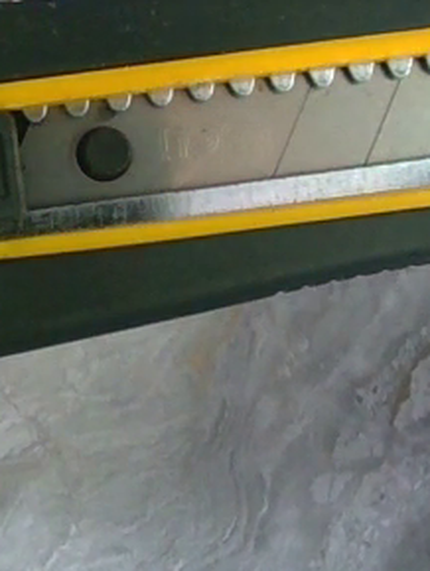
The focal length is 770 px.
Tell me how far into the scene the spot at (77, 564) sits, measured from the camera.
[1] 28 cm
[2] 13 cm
1
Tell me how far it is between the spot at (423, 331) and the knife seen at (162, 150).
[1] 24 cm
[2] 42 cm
1
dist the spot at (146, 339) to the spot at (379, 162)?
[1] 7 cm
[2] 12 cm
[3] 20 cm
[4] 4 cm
3
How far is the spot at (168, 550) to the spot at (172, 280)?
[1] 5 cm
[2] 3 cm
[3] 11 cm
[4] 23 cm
4
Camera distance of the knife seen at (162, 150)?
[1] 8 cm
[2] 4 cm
1
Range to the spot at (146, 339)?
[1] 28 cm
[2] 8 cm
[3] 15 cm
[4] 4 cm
1
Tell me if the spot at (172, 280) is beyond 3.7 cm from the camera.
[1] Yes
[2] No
1
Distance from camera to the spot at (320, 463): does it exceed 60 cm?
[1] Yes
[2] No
2
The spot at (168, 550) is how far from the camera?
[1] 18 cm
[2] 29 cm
2
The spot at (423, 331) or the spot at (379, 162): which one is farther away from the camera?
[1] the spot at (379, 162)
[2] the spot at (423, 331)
2
